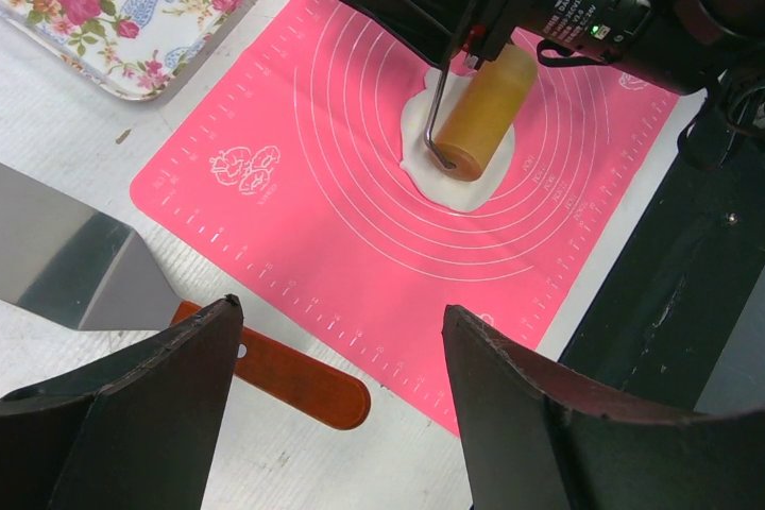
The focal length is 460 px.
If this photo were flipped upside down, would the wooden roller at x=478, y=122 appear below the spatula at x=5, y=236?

Yes

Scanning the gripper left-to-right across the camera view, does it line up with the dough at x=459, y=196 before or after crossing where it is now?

After

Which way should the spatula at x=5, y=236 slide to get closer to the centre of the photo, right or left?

Right

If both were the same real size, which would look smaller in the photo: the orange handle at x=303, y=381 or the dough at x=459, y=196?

The dough

